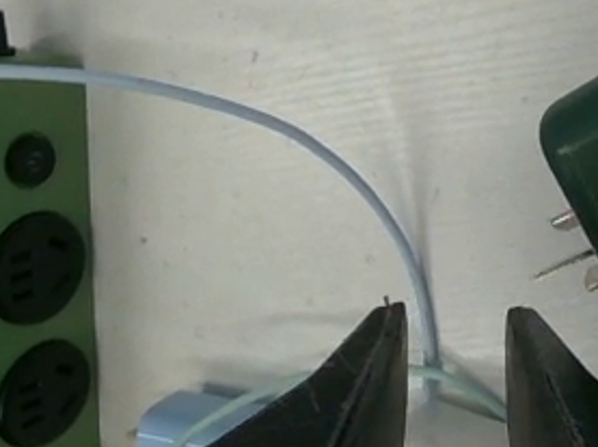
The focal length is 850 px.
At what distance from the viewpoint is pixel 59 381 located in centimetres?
30.4

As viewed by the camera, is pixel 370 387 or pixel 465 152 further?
pixel 465 152

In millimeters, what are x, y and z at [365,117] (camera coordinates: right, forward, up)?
(18, 231, 29)

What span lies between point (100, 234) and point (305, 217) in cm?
8.6

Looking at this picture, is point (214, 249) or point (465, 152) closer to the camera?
point (465, 152)

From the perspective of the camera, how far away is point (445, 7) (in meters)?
0.21

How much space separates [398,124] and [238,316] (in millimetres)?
87

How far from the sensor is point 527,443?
113mm

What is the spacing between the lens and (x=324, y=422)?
9.4cm

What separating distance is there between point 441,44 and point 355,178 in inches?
1.73

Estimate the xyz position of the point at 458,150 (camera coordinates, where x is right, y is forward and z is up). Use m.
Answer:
(0.041, 0.216, 0.019)

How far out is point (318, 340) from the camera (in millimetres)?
258

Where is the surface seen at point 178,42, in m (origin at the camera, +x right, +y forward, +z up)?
(-0.035, 0.264, 0.054)

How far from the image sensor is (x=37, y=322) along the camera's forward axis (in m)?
0.29

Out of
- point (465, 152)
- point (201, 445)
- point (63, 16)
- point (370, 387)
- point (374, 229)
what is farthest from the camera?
point (63, 16)

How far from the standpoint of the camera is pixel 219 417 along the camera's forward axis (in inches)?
10.38

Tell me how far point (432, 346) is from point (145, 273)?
0.11 meters

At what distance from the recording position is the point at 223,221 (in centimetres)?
26.9

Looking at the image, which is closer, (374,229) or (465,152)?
(465,152)

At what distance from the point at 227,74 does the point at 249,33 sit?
15mm

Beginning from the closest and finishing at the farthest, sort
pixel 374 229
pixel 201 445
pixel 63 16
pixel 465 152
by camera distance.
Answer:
pixel 465 152
pixel 374 229
pixel 201 445
pixel 63 16

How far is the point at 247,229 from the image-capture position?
0.867ft

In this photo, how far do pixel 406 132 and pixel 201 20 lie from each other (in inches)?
2.88
